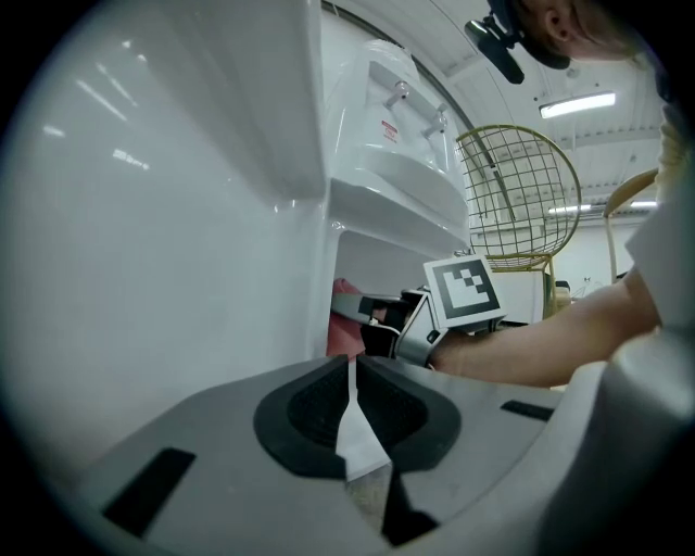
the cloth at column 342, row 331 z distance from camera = 7.4 inches
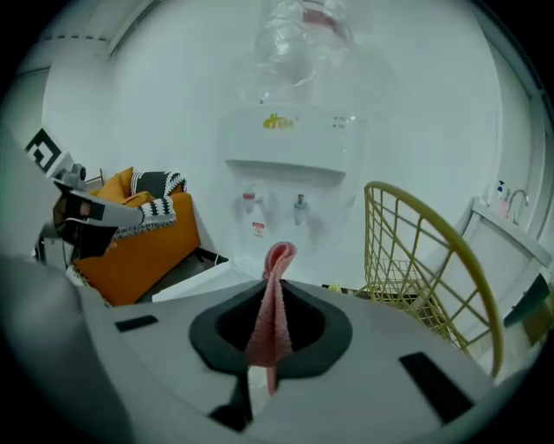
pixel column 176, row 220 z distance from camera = 23.6 inches
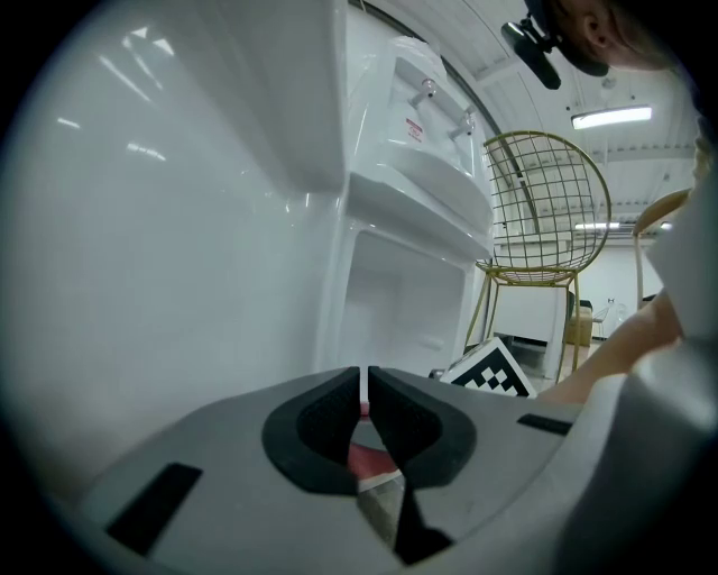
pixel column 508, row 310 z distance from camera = 33.1 inches
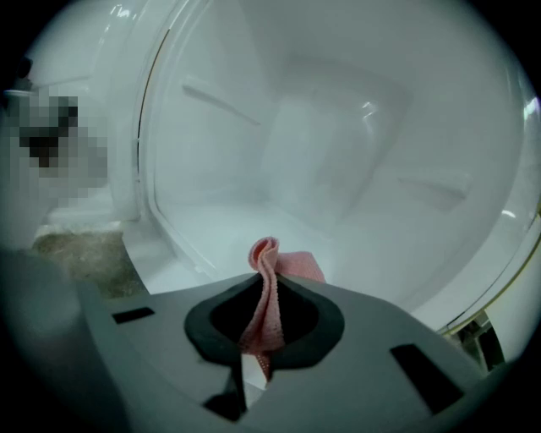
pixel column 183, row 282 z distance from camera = 4.1 inches
